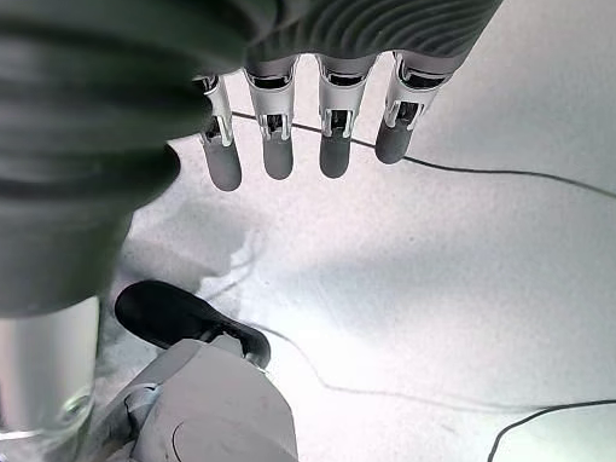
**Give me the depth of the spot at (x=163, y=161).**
~2.2 inches

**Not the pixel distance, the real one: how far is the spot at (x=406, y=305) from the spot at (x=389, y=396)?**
~5.1 inches

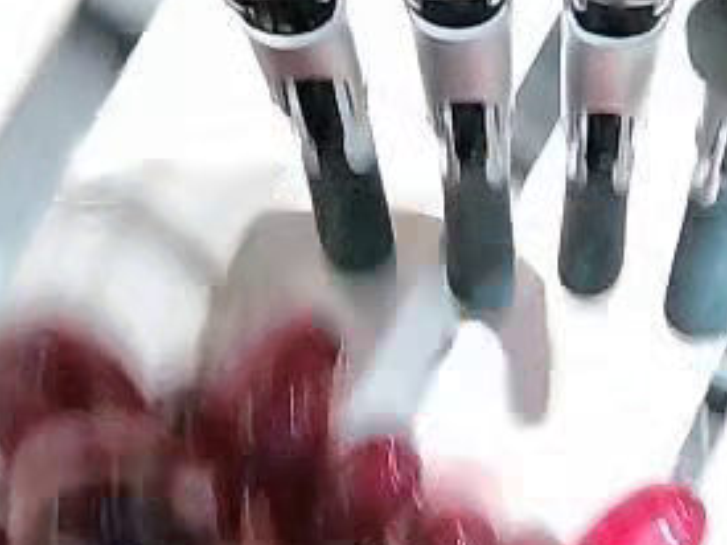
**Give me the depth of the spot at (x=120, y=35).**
~5.3 inches

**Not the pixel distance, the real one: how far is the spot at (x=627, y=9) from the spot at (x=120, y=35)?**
~2.9 inches

